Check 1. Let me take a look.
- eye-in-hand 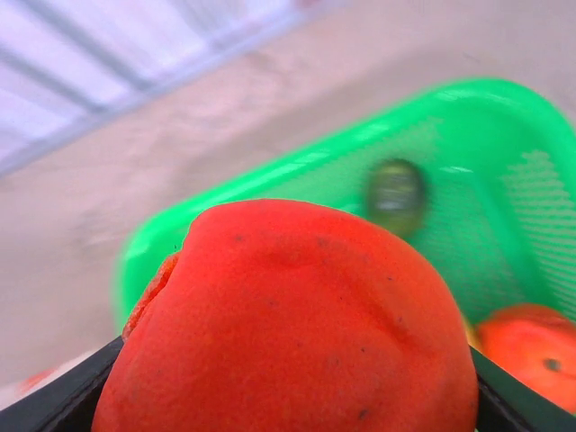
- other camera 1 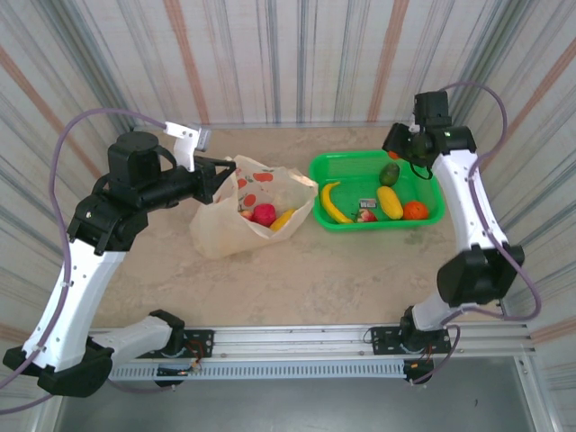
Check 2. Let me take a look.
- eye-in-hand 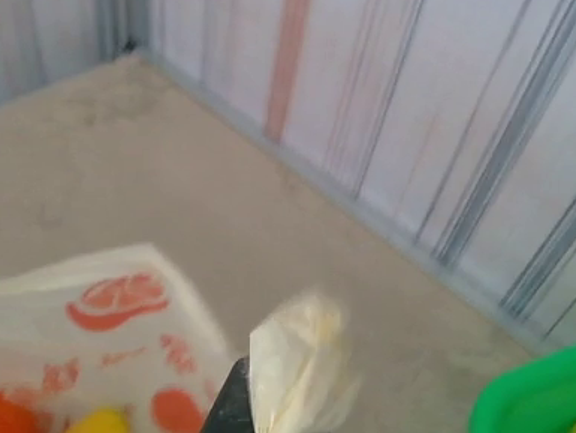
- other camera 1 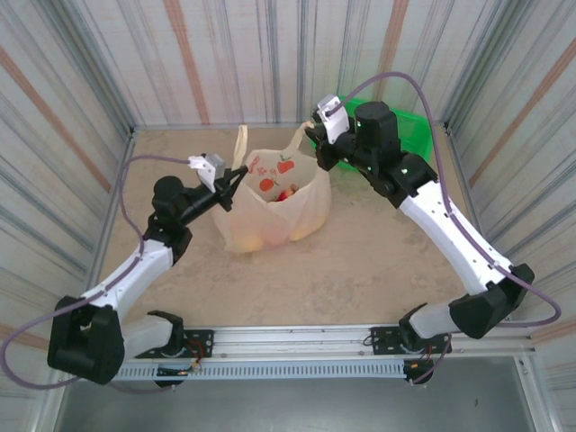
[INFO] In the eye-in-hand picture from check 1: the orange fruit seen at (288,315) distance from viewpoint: 0.067 m
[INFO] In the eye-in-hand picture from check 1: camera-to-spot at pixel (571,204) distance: 0.230 m
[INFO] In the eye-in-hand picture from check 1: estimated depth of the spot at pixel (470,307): 0.310 m
